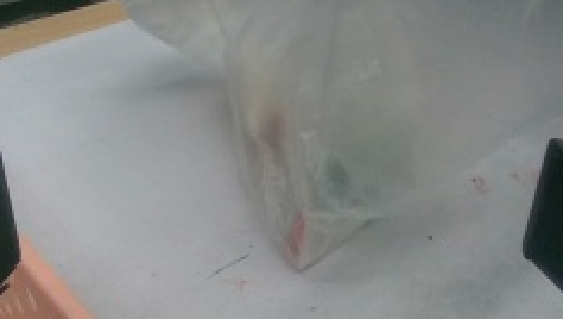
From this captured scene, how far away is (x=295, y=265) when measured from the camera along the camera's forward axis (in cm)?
26.2

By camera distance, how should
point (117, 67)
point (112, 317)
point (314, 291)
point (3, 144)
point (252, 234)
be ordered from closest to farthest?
point (112, 317), point (314, 291), point (252, 234), point (3, 144), point (117, 67)

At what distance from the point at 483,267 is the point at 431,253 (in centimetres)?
2.7

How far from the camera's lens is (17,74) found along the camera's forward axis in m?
0.384

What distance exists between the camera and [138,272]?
248mm

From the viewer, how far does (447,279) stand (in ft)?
0.871

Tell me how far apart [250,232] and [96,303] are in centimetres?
8.8

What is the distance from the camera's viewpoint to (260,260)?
26.2 centimetres

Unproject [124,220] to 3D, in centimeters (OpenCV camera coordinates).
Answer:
(-8.6, 3.3, 27.5)

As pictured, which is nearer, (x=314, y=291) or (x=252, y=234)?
(x=314, y=291)

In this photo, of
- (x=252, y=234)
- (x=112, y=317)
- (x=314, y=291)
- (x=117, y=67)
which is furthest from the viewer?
(x=117, y=67)

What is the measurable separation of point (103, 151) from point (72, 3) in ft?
5.534

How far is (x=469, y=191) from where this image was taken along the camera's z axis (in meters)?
0.322

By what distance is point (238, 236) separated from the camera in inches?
10.76

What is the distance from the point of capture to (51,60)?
40.7 cm

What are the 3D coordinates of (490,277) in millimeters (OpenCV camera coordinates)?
(107, 61, 270)

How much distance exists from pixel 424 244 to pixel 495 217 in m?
0.054

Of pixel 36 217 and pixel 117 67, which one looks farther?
pixel 117 67

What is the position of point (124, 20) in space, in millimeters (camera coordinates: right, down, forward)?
(-150, -132, 489)

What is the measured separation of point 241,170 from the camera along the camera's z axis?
1.037ft

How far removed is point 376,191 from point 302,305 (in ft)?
0.230

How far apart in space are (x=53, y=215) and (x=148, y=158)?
0.070m

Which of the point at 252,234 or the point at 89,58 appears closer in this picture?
the point at 252,234
